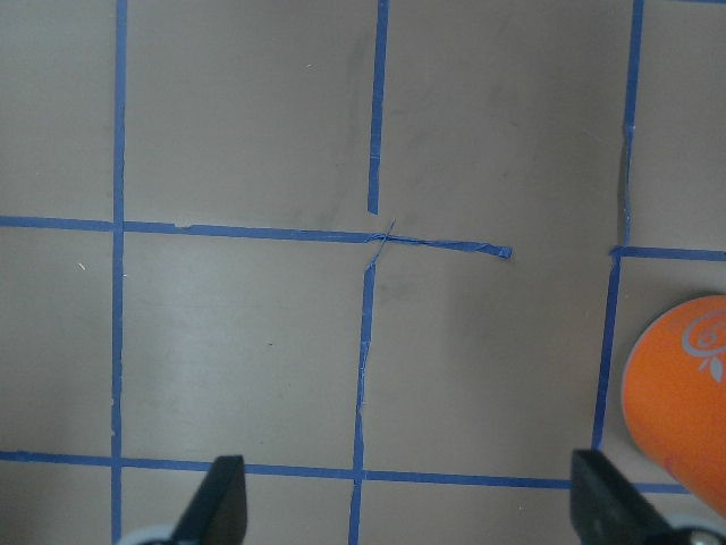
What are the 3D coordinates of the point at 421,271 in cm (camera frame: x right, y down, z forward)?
(5.5, -0.2, 51.0)

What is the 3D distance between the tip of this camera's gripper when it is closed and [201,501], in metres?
0.064

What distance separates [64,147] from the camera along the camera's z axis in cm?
49.9

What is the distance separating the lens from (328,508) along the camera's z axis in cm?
53.8

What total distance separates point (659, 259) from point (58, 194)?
582mm

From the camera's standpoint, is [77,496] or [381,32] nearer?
[381,32]

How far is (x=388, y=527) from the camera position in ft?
1.771

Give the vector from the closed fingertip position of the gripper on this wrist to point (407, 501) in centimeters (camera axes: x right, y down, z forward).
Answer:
(3.2, 17.4, 37.6)

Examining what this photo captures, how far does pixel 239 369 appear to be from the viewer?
0.522 metres

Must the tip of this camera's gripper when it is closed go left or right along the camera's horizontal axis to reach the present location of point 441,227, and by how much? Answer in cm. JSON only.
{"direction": "right", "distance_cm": 6.2}

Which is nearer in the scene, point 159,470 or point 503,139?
point 503,139

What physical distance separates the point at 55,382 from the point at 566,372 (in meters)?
0.509

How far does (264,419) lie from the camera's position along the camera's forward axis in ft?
1.732

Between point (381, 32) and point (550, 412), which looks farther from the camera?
point (550, 412)

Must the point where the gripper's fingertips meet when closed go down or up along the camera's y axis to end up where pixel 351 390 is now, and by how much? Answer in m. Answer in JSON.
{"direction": "down", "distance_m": 0.057}

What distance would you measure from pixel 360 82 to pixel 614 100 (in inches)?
9.37

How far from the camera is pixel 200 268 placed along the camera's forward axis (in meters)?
0.511

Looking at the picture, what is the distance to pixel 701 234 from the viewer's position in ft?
1.655

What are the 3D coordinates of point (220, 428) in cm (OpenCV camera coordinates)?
(-14.5, 15.5, 52.9)

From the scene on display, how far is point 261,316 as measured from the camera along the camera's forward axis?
0.516 meters

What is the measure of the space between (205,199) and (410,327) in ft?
0.763

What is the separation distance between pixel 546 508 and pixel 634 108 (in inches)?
15.83

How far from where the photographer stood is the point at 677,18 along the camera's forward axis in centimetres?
48.3

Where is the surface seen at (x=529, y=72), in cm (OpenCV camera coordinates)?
(15.3, -18.8, 48.9)

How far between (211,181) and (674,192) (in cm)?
44.1
